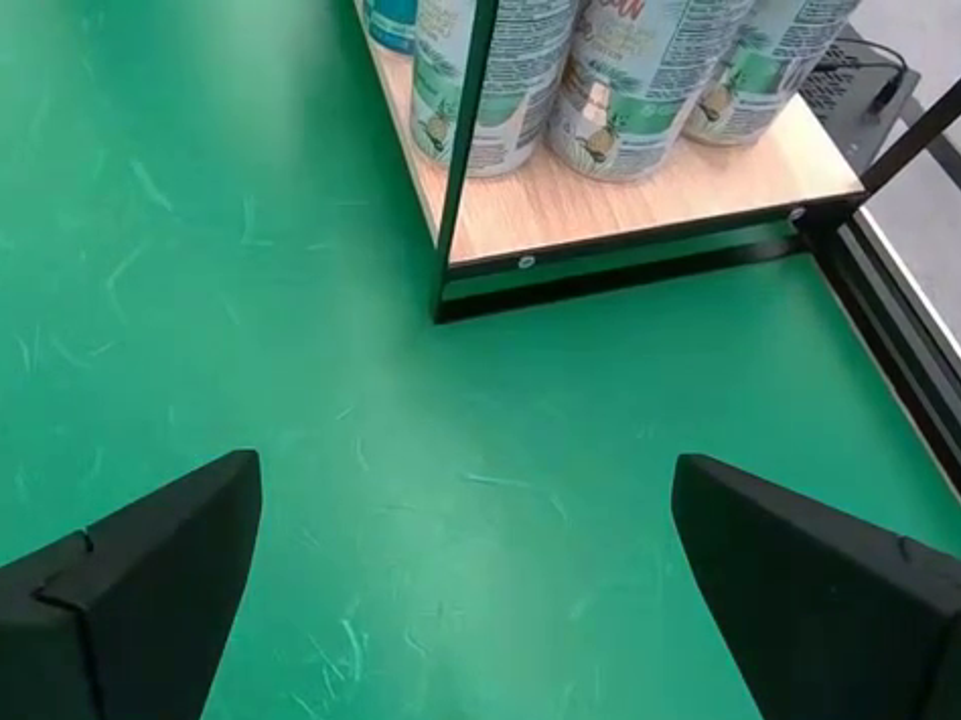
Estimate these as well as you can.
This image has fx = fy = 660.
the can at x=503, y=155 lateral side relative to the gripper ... Right.
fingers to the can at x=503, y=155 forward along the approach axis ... 18.6 cm.
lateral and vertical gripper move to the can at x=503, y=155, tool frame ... 2.8 cm right / 4.3 cm up.
